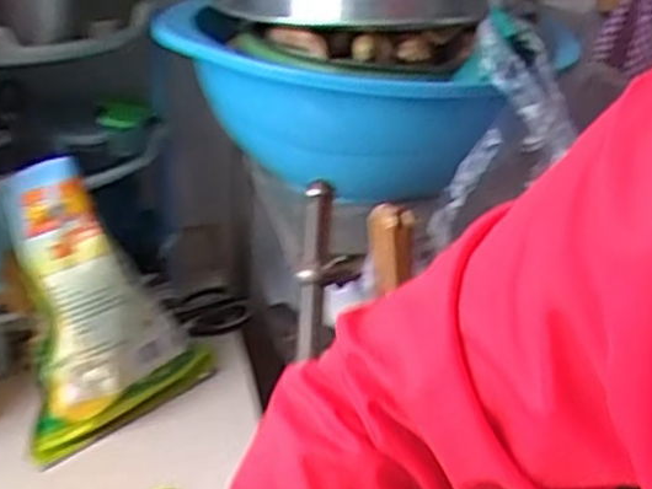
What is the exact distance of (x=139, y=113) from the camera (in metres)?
0.84

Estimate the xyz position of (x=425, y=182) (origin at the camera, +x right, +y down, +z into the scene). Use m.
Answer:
(0.082, -0.051, 0.660)

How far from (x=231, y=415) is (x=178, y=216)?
0.31 m

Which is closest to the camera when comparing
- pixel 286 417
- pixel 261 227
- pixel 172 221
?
pixel 286 417

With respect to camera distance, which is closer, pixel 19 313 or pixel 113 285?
pixel 113 285

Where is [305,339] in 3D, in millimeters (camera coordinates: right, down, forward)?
(-16, 75, 638)

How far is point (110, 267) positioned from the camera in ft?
2.33

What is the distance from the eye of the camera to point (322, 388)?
13.33 inches

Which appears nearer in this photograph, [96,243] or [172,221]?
[96,243]

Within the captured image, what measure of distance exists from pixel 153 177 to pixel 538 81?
45.0 centimetres

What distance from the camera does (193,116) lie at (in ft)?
3.06

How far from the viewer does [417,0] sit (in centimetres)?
65.0

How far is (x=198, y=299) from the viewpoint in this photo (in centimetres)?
90.6

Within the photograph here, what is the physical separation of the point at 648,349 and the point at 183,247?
30.30 inches

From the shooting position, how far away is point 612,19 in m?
0.94

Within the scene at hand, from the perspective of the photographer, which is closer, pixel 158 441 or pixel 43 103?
pixel 158 441

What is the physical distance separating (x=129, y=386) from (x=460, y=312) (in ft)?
1.60

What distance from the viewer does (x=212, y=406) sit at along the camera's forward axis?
0.79m

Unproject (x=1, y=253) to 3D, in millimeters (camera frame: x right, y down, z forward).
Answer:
(-286, 8, 733)

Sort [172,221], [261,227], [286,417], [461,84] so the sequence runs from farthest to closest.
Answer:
[172,221]
[261,227]
[461,84]
[286,417]

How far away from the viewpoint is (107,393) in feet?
2.36

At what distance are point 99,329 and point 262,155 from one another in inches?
8.36

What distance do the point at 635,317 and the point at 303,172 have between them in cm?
45.1
